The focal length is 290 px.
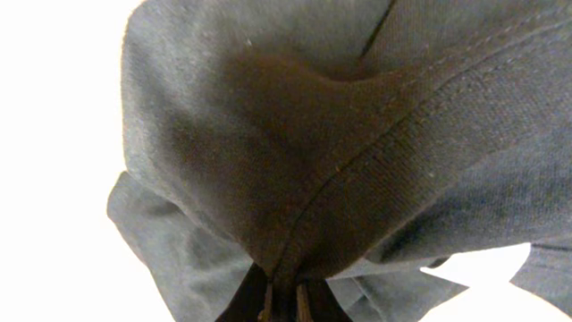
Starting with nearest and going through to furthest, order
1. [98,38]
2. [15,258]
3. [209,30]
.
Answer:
1. [209,30]
2. [98,38]
3. [15,258]

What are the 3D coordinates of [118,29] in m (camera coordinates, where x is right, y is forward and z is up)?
(-0.104, 0.181, 0.082)

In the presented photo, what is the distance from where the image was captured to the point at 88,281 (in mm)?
221

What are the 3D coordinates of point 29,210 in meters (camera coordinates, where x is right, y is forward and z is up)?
(-0.195, 0.221, -0.039)

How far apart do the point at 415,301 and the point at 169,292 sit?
6.15 inches

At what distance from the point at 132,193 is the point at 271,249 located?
0.446 feet

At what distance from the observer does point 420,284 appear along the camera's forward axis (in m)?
0.167

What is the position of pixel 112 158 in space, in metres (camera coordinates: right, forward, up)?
(-0.118, 0.198, 0.001)

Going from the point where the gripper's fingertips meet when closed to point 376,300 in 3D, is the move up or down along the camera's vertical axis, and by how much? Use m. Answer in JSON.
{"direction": "down", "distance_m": 0.049}

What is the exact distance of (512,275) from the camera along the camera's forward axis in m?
0.155

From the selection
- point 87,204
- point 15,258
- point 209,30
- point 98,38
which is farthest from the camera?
point 15,258

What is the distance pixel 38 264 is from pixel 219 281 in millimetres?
163

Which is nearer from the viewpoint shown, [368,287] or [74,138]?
[368,287]

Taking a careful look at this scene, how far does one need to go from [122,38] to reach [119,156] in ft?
0.251

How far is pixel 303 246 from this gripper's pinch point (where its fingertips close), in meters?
0.009

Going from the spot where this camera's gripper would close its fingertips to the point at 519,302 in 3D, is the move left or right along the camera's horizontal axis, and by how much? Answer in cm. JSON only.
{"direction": "right", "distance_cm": 13.2}

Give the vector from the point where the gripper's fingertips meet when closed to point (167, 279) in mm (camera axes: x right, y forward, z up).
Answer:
(-77, 98, -45)

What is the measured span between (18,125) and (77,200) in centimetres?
7.0

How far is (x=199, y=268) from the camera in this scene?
0.590 ft

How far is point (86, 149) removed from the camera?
0.201 metres

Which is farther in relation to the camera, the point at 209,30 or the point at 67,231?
the point at 67,231

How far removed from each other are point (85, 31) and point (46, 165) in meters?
0.101

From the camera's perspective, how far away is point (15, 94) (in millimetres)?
206

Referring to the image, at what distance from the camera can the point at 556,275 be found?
0.499 feet

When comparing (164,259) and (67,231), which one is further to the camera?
(67,231)

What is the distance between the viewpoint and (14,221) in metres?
0.226

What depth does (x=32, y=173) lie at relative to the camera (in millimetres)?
214
